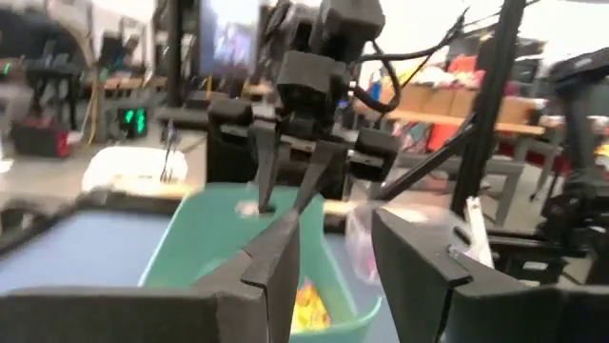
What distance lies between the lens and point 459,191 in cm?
60.5

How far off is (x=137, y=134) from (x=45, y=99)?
128.6cm

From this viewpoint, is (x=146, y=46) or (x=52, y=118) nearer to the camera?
(x=52, y=118)

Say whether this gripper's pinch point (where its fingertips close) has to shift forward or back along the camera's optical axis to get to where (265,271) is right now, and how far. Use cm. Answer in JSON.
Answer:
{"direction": "back", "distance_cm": 4.7}

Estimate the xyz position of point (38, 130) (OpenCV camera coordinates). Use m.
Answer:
(-2.860, -0.474, 3.245)

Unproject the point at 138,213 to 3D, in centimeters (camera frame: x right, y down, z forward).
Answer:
(-32.3, 7.5, 58.6)

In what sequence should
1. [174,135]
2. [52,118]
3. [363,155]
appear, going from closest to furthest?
[363,155] < [174,135] < [52,118]

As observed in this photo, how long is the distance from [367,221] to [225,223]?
10.63 inches

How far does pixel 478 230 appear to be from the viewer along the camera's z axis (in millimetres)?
562

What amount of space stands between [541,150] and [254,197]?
3628 mm

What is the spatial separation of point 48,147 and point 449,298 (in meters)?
4.321

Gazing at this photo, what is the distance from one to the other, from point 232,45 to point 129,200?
0.680m

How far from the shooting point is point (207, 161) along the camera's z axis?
156.3cm

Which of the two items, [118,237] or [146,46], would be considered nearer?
[118,237]

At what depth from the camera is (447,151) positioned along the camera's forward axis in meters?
0.584

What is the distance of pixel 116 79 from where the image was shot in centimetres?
456.0

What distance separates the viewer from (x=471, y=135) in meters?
0.576

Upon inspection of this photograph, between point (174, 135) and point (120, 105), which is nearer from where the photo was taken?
point (174, 135)

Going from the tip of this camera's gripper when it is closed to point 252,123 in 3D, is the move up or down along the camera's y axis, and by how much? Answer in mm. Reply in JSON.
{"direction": "up", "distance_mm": 70}

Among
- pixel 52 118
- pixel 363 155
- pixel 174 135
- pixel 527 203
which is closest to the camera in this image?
pixel 363 155

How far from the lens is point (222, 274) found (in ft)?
0.203

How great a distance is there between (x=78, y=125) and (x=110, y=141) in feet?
1.595

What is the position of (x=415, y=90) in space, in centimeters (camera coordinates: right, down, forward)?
(85.6, -66.0, 242.8)

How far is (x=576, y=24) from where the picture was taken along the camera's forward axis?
3.189 meters

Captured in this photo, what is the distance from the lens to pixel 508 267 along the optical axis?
631mm

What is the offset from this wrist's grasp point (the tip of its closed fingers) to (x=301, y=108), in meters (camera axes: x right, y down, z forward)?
(-0.016, -0.083, 0.190)

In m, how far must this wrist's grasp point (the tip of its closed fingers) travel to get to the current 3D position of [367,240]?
0.363
